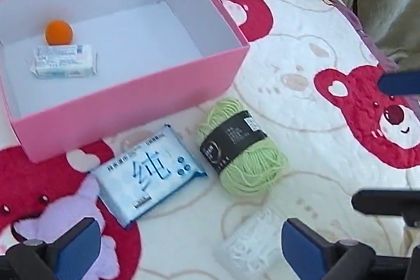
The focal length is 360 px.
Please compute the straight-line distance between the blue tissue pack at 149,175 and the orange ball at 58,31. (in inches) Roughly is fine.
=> roughly 9 in
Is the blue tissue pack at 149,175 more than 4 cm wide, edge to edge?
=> yes
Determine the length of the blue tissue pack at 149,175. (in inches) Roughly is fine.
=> I'd say 5 in.
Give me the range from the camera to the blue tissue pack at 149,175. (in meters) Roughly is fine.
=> Close to 0.43 m.
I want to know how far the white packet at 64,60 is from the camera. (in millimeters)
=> 464 mm.
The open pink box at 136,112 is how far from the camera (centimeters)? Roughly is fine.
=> It's roughly 43 cm from the lens.
